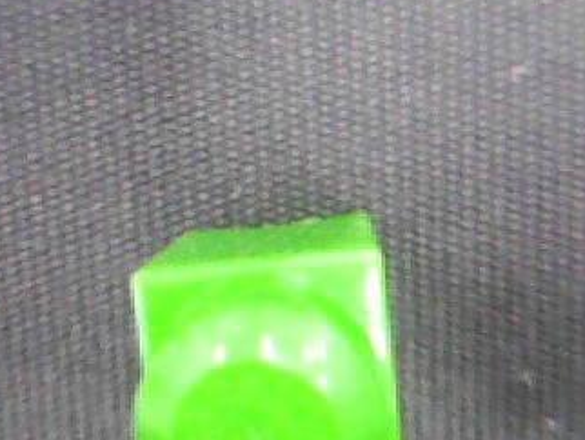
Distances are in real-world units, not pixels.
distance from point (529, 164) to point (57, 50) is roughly 6.7 cm
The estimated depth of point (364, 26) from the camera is 12.2 cm.
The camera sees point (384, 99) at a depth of 12.3 cm.
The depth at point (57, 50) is 12.4 cm.
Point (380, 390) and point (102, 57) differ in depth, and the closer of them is point (380, 390).
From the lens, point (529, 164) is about 12.3 cm away.
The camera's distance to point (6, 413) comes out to 13.1 cm.
